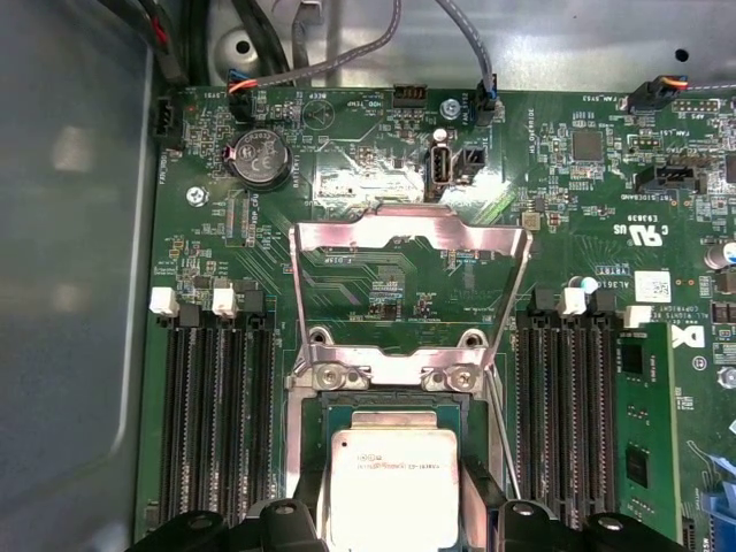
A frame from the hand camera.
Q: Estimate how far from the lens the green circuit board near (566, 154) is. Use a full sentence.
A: Relative to the camera, the green circuit board near (566, 154) sits at a depth of 171 mm.
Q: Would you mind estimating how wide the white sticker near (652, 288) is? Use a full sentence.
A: Side to side, the width of the white sticker near (652, 288) is about 13 mm.
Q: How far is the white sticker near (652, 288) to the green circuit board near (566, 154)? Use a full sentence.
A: The direct distance between the white sticker near (652, 288) and the green circuit board near (566, 154) works out to 59 mm.
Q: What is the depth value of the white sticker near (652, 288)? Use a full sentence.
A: The distance between the lens and the white sticker near (652, 288) is 166 mm.
